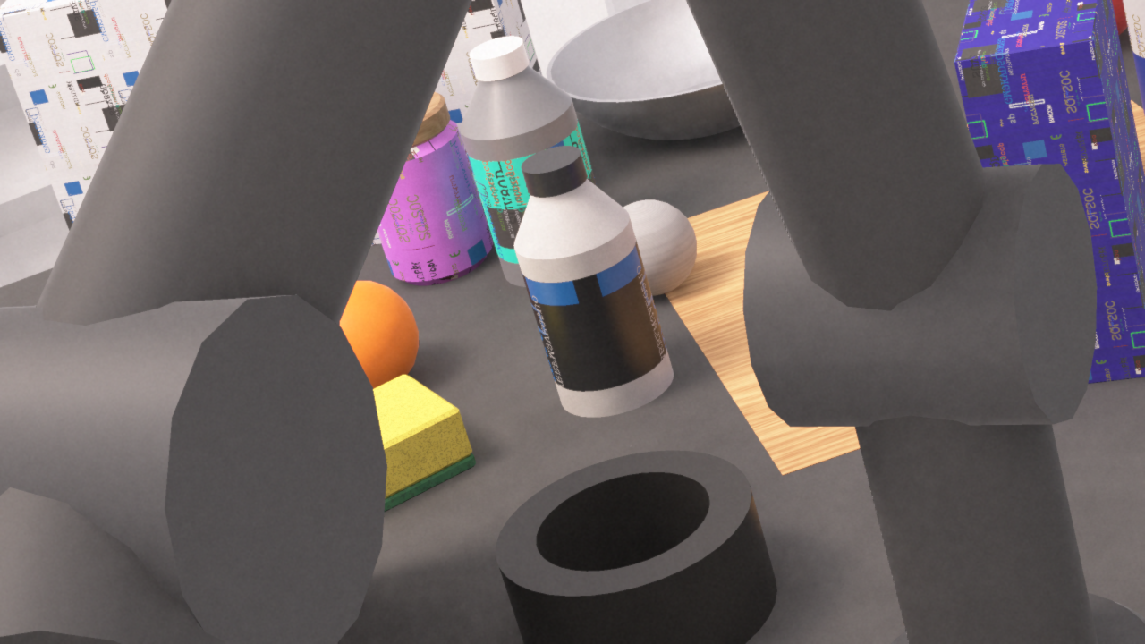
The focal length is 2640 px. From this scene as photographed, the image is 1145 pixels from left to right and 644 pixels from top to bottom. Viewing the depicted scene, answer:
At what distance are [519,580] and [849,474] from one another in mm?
184

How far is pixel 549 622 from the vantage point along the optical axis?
1.086 m

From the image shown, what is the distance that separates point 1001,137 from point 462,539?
31.1 centimetres

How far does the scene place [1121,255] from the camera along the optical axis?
1.174 m

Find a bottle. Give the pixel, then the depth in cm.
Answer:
(589, 290), 127.6 cm

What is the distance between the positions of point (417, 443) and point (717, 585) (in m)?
0.245

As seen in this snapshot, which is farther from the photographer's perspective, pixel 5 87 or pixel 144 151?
pixel 5 87

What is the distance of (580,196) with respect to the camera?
1.273 metres

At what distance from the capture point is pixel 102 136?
1.574 metres

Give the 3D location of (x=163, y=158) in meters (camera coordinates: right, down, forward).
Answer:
(-0.095, -0.038, 0.610)

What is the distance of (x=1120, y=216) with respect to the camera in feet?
3.822

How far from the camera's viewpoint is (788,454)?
1.224m

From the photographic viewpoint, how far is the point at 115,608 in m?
0.556

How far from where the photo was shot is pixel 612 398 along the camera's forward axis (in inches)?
51.24

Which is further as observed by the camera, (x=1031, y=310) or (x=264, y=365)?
(x=1031, y=310)

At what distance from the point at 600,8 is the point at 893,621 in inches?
85.17

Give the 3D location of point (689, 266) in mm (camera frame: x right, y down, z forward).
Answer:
(62, -29, 1398)
